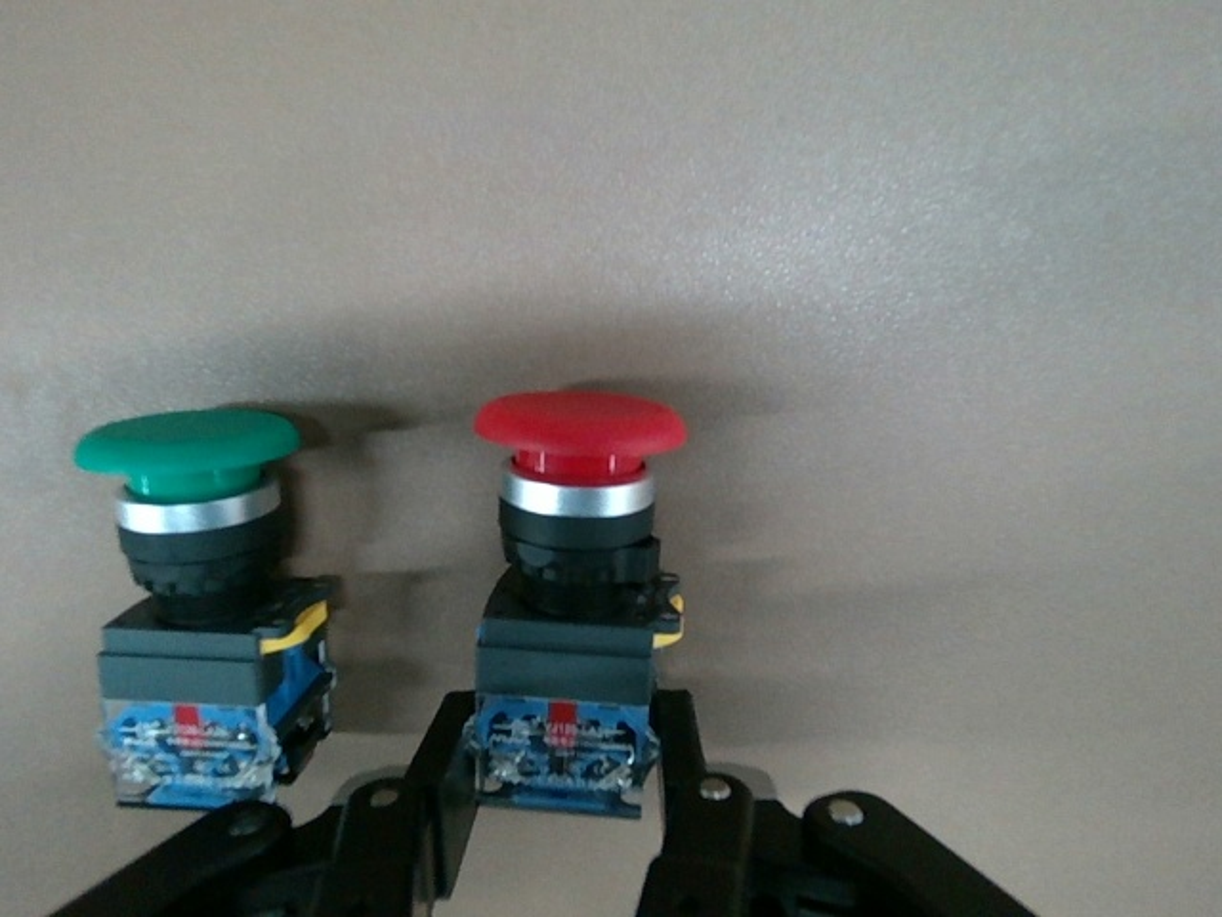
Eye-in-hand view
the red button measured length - 4 cm.
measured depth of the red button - 13 cm.
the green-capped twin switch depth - 14 cm.
